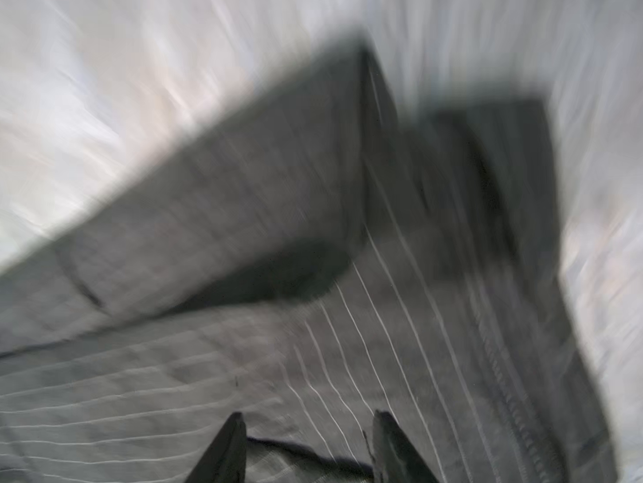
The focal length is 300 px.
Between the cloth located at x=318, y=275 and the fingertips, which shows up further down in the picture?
the fingertips
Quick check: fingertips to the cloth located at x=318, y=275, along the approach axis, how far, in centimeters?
5.5
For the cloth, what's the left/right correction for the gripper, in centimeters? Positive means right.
+0.7
